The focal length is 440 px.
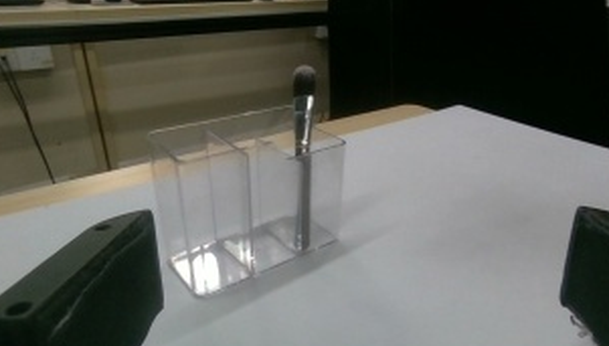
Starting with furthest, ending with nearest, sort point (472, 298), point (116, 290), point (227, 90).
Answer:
1. point (227, 90)
2. point (472, 298)
3. point (116, 290)

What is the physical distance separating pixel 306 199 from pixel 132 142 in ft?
4.480

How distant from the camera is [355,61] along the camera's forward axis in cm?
150.8

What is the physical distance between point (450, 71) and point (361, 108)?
1.173ft

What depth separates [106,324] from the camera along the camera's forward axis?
2.69 inches

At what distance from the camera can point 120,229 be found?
7.8cm

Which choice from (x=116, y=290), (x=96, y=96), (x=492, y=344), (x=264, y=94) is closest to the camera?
(x=116, y=290)

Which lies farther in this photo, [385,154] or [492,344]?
[385,154]

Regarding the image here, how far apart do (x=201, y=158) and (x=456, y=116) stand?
0.510 m

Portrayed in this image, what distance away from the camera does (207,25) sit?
45.94 inches

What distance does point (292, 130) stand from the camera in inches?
14.05

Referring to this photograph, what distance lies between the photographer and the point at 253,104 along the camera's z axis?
180.9 centimetres

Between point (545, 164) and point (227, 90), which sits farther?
point (227, 90)

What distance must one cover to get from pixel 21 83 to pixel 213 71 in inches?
23.95

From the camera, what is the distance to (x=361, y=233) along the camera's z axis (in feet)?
1.211

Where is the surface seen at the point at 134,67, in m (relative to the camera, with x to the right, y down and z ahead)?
(-0.551, -0.340, 1.464)

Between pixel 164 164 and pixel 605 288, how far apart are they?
0.782ft

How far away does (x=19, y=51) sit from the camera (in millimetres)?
1227

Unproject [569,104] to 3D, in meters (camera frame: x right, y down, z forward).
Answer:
(0.633, -0.164, 1.034)

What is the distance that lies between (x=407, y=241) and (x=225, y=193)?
0.165 metres

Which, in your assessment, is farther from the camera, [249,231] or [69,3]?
[69,3]

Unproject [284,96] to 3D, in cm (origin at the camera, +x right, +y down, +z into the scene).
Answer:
(-8.4, -32.4, 189.0)

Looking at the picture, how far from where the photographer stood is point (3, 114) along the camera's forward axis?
126.0 centimetres
